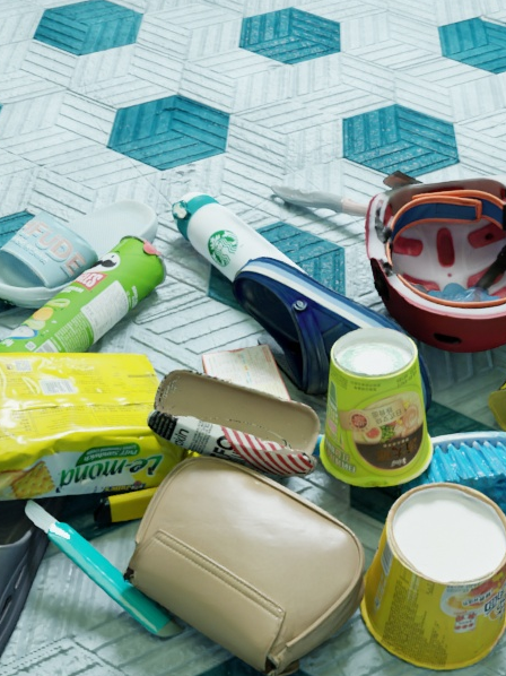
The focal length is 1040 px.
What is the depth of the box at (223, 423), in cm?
97.6
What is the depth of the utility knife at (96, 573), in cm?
92.0
